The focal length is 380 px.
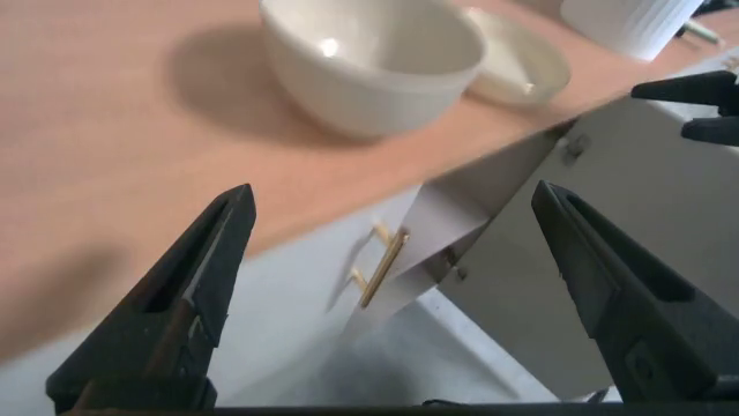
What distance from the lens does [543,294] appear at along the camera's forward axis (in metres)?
0.732

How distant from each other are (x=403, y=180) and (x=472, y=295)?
2.357 ft

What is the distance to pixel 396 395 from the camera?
2.910ft

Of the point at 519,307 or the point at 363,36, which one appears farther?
the point at 519,307

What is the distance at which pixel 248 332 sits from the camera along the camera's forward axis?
1.046 ft

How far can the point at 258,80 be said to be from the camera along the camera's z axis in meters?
0.249

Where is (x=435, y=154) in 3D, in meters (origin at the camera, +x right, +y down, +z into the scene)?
(0.046, -0.039, 0.254)

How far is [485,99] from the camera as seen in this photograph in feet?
1.050

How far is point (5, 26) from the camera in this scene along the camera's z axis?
0.217m

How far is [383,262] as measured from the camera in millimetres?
351

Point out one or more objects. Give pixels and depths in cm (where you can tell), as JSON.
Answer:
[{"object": "bowl", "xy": [372, 60]}, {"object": "dish", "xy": [521, 64], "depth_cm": 39.4}]

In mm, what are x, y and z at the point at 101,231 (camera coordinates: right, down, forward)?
(-112, 8, 156)

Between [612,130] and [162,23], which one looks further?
[612,130]

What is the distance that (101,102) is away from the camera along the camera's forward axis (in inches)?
7.88

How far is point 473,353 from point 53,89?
1.045 meters

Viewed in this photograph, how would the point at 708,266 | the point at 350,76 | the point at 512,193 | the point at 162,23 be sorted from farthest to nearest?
1. the point at 512,193
2. the point at 708,266
3. the point at 162,23
4. the point at 350,76

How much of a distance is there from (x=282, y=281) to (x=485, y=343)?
93.4 cm

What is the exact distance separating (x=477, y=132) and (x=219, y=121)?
183mm
